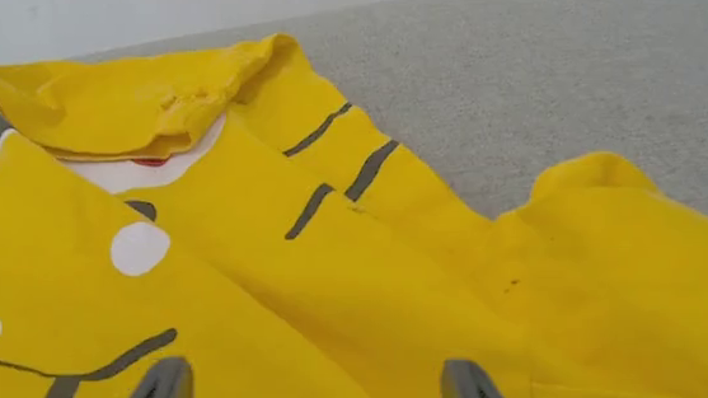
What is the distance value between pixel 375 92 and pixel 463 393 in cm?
21.2

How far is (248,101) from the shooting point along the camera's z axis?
0.913 ft

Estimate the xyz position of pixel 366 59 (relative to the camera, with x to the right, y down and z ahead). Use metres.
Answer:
(0.006, -0.067, 0.324)

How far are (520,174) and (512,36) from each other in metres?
0.134

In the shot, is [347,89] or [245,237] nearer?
[245,237]

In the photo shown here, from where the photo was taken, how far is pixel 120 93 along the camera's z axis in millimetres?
283

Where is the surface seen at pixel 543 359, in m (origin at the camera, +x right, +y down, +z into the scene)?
(0.043, 0.036, 0.141)

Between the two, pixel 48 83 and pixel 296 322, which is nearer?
pixel 296 322

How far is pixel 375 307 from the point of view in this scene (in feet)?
0.515

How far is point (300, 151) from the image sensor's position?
24.4 cm

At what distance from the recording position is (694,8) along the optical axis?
37.6cm

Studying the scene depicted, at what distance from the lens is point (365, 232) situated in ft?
0.599

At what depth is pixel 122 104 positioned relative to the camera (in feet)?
0.898

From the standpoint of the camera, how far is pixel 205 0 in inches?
21.45

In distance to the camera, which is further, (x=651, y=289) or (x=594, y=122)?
(x=594, y=122)

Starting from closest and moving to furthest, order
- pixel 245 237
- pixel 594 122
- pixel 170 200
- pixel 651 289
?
pixel 651 289, pixel 245 237, pixel 170 200, pixel 594 122

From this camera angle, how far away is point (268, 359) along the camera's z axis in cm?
14.5

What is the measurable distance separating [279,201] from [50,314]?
7.5 cm

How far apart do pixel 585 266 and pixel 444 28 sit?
23.3 cm

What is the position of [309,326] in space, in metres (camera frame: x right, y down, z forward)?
(-0.012, 0.033, 0.160)

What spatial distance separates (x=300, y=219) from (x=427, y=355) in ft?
0.207

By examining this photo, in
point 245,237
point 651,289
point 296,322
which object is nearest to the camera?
point 651,289
